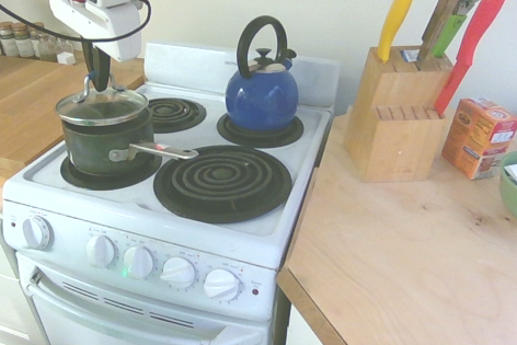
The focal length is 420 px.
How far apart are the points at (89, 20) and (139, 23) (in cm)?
8.3
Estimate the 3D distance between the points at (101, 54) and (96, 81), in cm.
5.3
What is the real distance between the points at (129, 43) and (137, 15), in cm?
3.8
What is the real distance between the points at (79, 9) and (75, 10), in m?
0.011
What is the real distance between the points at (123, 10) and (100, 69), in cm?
13.8
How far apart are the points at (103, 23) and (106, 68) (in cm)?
10.6
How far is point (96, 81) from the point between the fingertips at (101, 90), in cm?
2.9
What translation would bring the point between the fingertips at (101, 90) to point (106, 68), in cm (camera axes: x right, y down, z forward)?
1.9, -2.8, -3.6
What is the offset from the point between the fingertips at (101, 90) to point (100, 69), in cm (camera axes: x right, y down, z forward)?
1.1, -2.5, -4.4
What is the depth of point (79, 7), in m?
0.618
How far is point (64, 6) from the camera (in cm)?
64.6
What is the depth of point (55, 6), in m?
0.667
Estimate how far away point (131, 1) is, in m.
0.568
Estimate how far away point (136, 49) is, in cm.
59.8
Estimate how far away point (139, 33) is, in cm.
58.9
